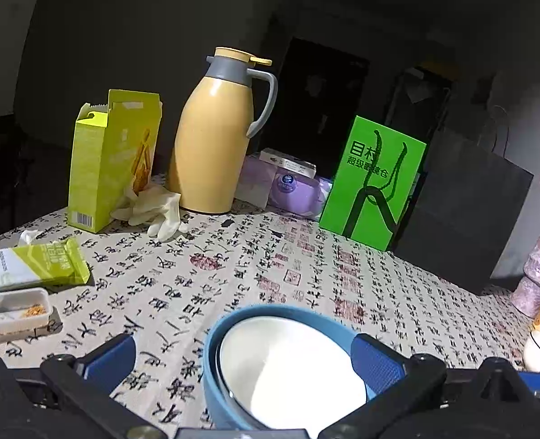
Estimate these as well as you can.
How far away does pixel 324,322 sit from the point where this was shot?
The depth is 28 cm.
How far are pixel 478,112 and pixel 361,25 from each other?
About 188 cm apart.
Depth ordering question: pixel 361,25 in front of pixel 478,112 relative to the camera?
Nope.
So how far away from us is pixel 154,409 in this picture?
I'd say 22 cm.
